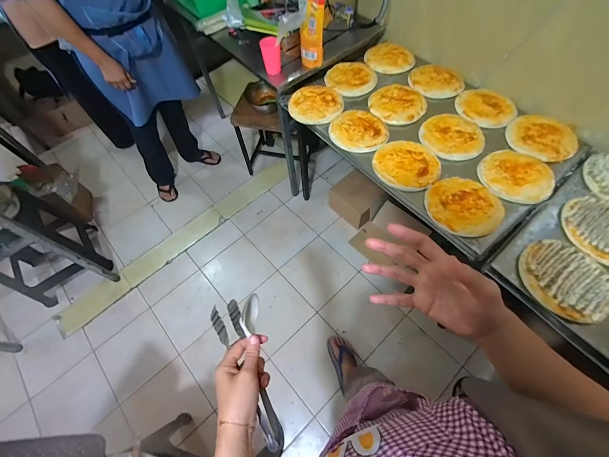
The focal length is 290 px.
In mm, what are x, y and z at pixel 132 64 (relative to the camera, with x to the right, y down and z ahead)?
(-725, -689, 1209)

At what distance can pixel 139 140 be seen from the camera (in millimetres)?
1627

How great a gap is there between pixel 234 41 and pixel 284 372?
59.37 inches

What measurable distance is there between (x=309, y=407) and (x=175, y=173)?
1626 mm

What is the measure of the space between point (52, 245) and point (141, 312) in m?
0.52

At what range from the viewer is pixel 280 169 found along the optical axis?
1.90 m

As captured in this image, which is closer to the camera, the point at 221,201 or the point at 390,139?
the point at 390,139

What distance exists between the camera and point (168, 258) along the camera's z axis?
160.7 centimetres

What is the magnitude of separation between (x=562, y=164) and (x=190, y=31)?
6.558 ft

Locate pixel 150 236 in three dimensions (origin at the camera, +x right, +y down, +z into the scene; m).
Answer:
(-0.915, 0.047, 1.707)

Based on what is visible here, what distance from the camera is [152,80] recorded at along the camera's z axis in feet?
4.26

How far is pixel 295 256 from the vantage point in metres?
1.56

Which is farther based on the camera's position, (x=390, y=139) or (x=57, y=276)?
(x=57, y=276)

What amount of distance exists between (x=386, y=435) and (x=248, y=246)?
55.96 inches

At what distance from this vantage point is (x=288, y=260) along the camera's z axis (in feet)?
5.12

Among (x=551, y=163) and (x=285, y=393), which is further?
(x=285, y=393)

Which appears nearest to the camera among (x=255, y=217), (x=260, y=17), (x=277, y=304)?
(x=260, y=17)

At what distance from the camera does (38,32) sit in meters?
1.32

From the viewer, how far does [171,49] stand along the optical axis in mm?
1277

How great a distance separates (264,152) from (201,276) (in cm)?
92.3

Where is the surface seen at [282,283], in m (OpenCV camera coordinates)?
(-0.111, 0.282, 1.485)

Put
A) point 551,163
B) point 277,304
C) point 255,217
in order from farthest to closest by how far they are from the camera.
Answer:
point 255,217 > point 277,304 > point 551,163

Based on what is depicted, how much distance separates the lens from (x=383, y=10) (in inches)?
43.82
